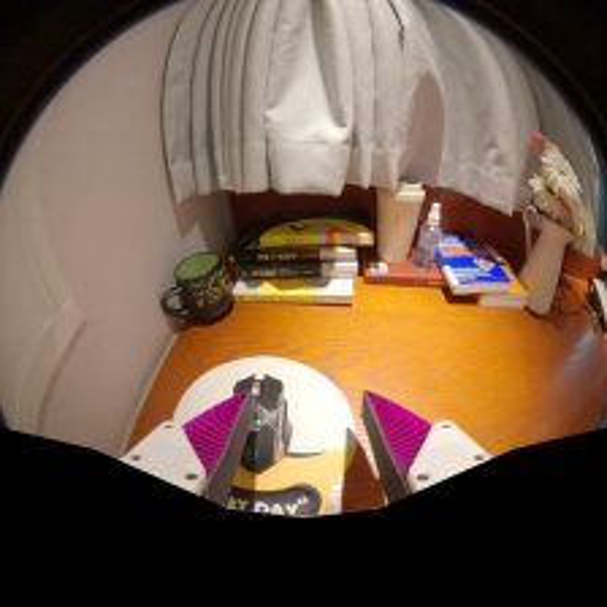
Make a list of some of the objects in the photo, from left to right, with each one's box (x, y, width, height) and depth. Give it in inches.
black mug: [160, 252, 73, 70]; 13.4 in
round mouse pad: [173, 355, 185, 160]; 9.2 in
book: [228, 209, 146, 51]; 16.9 in
book: [228, 241, 130, 22]; 17.0 in
book: [233, 279, 122, 25]; 16.4 in
book: [236, 260, 122, 19]; 15.9 in
book: [363, 247, 81, 40]; 17.0 in
white tumbler: [377, 182, 48, 81]; 14.7 in
clear spray bottle: [415, 203, 27, 68]; 14.8 in
book: [436, 230, 76, 65]; 15.3 in

